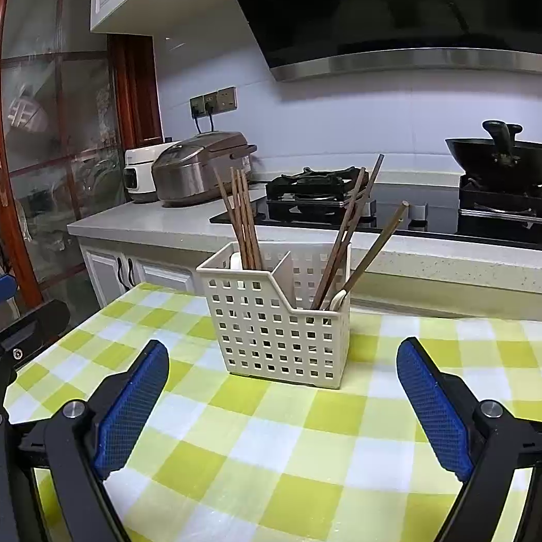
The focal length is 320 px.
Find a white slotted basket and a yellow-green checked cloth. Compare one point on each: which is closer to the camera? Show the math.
White slotted basket: pixel (268, 337), depth: about 33.2 cm
Yellow-green checked cloth: pixel (247, 482), depth: about 23.5 cm
Comparison: 23.5 < 33.2
Closer: yellow-green checked cloth
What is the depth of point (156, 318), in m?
0.527
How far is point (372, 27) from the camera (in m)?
0.677
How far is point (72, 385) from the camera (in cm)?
35.9
